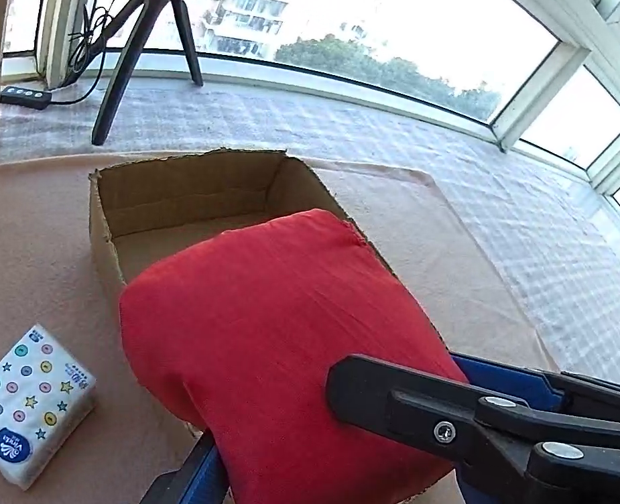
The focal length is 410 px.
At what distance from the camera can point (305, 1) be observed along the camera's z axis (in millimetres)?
536

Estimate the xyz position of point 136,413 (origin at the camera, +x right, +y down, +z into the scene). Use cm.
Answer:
(-10.4, 9.0, 21.4)

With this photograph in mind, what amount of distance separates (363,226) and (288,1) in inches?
14.62

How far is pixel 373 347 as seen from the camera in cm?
11.8

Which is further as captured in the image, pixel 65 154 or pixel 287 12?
pixel 287 12

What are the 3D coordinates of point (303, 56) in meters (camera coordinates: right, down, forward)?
(-0.015, -0.314, 0.609)

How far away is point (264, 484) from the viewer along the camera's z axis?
95 mm

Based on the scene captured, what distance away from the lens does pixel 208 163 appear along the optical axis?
0.302 m

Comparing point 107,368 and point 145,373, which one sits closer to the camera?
point 145,373

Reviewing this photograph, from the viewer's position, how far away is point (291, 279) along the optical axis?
0.407 feet

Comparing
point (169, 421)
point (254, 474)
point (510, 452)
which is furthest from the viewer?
point (169, 421)

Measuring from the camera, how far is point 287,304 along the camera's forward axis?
118 millimetres

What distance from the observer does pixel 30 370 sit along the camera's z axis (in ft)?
0.583

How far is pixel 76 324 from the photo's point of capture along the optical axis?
236 millimetres

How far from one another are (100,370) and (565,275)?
669 millimetres

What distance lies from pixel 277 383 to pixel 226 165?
0.238 metres

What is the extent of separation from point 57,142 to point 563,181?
3.958 ft

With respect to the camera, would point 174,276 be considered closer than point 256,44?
Yes

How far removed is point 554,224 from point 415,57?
0.427 m

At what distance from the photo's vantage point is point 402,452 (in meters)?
0.104

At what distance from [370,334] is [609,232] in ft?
3.963

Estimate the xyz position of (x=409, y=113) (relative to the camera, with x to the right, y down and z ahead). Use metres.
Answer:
(0.177, -0.263, 0.726)

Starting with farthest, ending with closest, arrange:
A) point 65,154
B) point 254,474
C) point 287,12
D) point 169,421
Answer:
point 287,12 → point 65,154 → point 169,421 → point 254,474
